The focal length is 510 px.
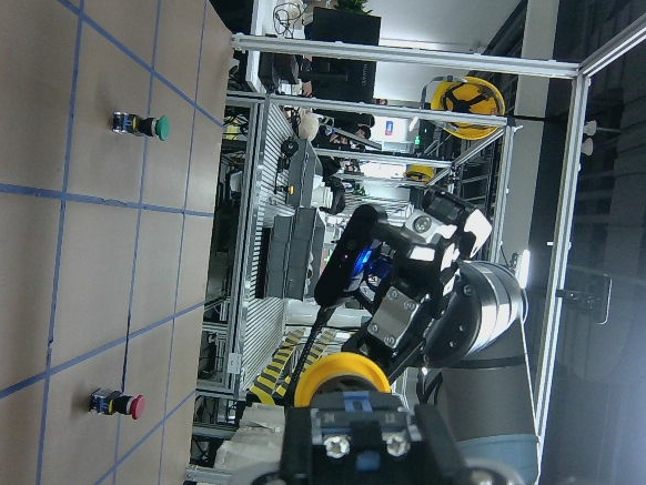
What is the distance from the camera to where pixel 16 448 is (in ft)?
2.121

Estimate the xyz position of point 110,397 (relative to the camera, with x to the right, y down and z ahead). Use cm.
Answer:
(-35.3, 25.9, 85.1)

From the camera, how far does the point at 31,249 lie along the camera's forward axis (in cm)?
63.6

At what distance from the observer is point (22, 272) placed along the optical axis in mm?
624

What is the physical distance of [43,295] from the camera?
0.670 metres

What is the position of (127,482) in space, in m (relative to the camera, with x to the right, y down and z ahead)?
(-0.389, 0.476, 1.012)

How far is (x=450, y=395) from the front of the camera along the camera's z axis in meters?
0.436

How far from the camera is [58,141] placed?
0.666m

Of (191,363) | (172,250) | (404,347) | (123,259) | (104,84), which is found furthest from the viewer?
(191,363)

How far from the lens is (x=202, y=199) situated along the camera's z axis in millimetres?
1288

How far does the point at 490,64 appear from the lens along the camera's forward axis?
1.293m

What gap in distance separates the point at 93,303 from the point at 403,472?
769 mm

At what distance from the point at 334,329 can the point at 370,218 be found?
4.06 inches

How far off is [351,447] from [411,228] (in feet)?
0.523

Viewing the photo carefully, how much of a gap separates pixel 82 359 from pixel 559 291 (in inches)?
45.16

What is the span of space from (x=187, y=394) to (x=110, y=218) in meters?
0.682

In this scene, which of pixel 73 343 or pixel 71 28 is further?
pixel 73 343

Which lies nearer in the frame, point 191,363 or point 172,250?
point 172,250

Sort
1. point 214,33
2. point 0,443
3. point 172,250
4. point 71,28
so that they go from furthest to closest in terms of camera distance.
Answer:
point 214,33, point 172,250, point 71,28, point 0,443

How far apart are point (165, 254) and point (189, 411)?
520 millimetres

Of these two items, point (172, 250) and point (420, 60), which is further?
point (420, 60)

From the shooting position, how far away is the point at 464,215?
287mm

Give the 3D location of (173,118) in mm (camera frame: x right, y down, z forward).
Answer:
(-301, -251, 1039)
